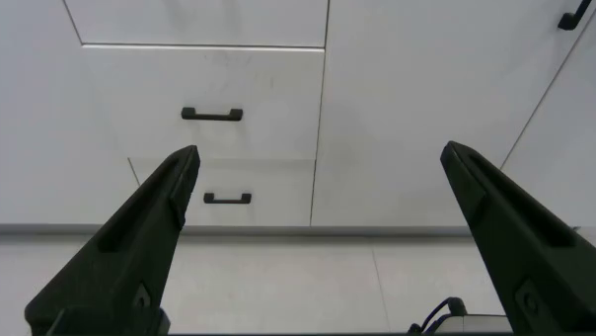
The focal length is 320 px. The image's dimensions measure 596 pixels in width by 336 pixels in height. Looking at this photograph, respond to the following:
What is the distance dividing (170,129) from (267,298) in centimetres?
43.2

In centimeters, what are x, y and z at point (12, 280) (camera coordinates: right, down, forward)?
(-65.4, 25.7, 73.7)

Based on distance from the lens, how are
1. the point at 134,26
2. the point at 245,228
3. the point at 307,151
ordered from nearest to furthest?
the point at 134,26 → the point at 307,151 → the point at 245,228

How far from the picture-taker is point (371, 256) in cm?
83.1

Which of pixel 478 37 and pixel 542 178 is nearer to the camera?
pixel 478 37

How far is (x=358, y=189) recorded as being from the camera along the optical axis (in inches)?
27.65

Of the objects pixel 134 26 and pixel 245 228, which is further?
pixel 245 228

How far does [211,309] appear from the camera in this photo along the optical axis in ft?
2.362

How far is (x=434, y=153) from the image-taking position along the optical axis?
64.5cm

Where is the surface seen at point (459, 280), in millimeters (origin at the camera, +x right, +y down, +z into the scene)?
(397, 277, 794)

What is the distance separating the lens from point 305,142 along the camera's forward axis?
61.6cm

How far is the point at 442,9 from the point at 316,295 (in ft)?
2.039

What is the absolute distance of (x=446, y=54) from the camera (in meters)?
0.519

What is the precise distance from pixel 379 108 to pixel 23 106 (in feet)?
2.012

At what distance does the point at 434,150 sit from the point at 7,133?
792 millimetres

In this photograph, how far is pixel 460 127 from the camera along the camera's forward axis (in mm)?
609

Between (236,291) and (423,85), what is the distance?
0.590 meters

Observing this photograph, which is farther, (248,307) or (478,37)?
(248,307)

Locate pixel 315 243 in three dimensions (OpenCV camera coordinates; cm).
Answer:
(4.3, 19.8, 84.9)

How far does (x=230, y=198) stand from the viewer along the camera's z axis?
703 millimetres

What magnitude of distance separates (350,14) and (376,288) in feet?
1.978

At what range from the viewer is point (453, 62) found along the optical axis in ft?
1.732

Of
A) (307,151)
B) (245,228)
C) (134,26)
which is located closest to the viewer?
(134,26)
